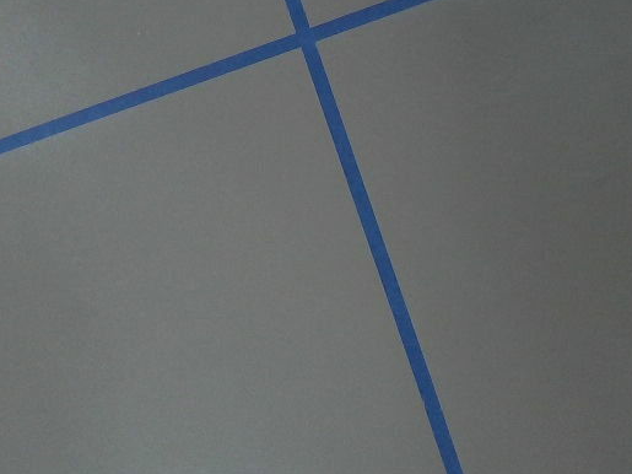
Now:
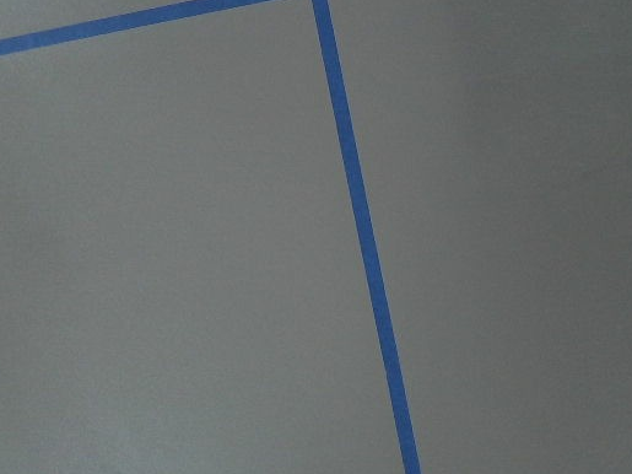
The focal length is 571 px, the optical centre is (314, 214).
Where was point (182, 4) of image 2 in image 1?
[182, 75]
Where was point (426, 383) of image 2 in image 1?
[465, 410]
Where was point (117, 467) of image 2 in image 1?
out of view
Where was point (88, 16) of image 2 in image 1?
[98, 99]
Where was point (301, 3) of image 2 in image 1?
[293, 58]
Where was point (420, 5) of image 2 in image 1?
[408, 43]
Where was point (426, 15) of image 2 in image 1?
[415, 51]
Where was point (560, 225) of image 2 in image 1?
[576, 236]
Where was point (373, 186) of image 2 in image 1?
[386, 222]
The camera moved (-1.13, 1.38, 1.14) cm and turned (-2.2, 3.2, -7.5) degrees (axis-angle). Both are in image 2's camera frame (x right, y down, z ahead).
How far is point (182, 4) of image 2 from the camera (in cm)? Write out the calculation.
Match in image 1: (182, 75)
Lens distortion: small
With the camera's turn undone = (182, 75) rotated by (2.2, -3.2, 7.5) degrees = (168, 31)
Disparity in y = 31 - 4 = 27 px
Pixels from centre = 31 - 214 = -183 px
Depth = (focal length × move down - pixels from centre × move ahead) / disparity = (571 × 1.38 - (-183) × 1.14) / 27 = (787.98 - (-208.62)) / 27 = 996.6 / 27 = 36.9 cm
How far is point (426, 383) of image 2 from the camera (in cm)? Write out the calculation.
Match in image 1: (465, 410)
Lens distortion: small
With the camera's turn undone = (465, 410) rotated by (2.2, -3.2, 7.5) degrees = (405, 399)
Disparity in x = 405 - 426 = -21 px
Pixels from centre = 405 - 314 = 91 px
Depth = (focal length × move right - pixels from centre × move ahead) / disparity = (571 × (-1.13) - 91 × 1.14) / (-21) = (-645.23 - 103.74) / (-21) = -748.97 / (-21) = 35.7 cm
